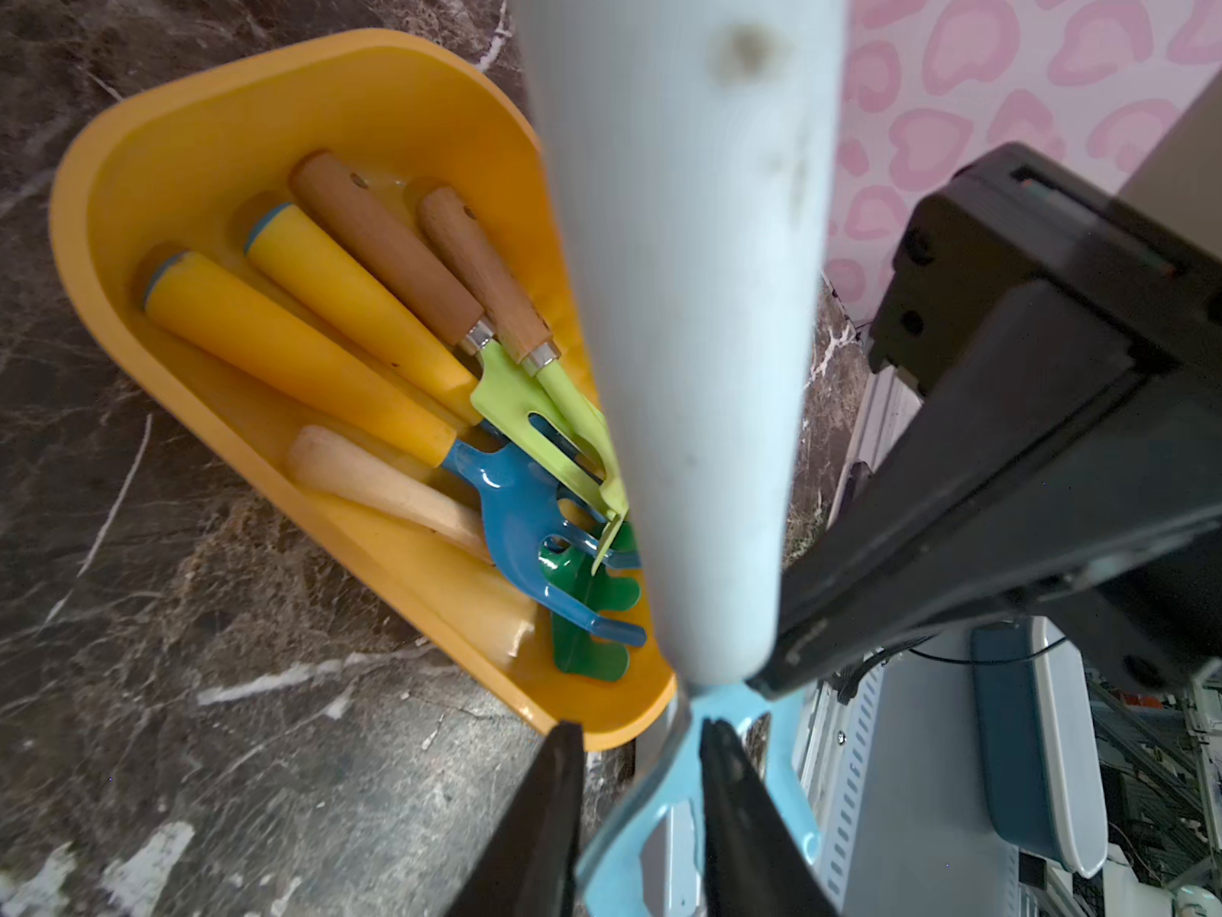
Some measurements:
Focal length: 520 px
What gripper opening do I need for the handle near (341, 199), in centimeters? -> 2.3 cm
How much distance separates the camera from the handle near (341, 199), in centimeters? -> 19.7 cm
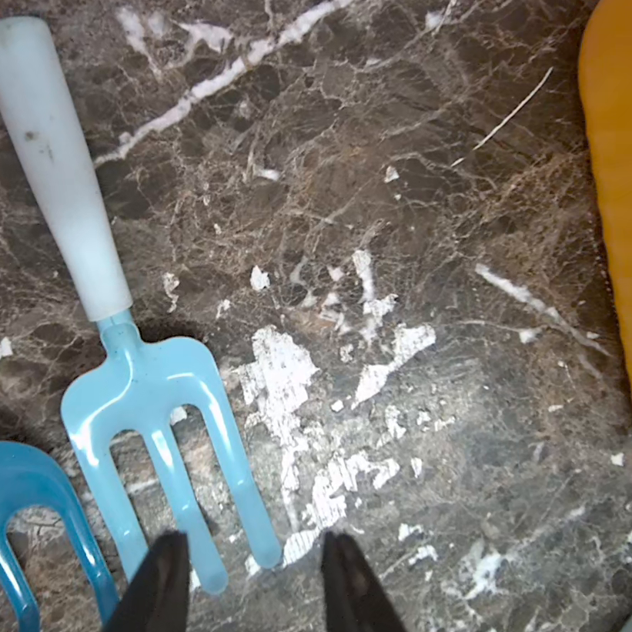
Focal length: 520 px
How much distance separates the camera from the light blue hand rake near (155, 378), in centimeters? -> 20.6 cm
